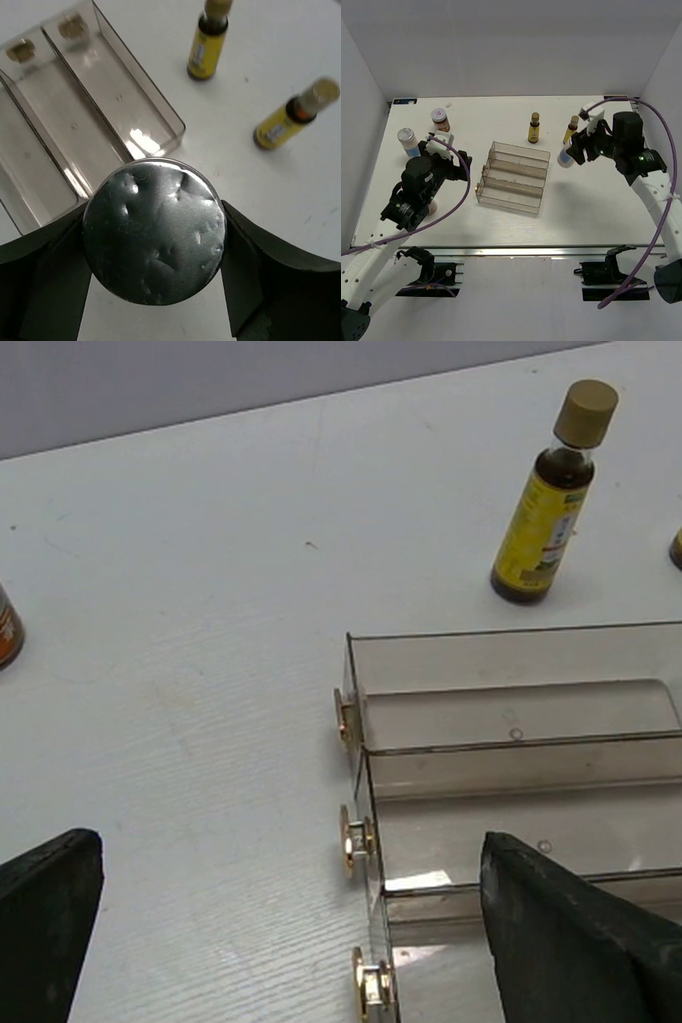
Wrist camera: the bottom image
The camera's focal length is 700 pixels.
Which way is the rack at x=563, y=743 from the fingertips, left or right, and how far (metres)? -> Right: 0.144m.
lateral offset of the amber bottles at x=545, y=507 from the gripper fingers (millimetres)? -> Right: 150mm.
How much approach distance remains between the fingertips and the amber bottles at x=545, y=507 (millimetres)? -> 321mm.
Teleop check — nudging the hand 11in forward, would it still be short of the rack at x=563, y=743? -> No.
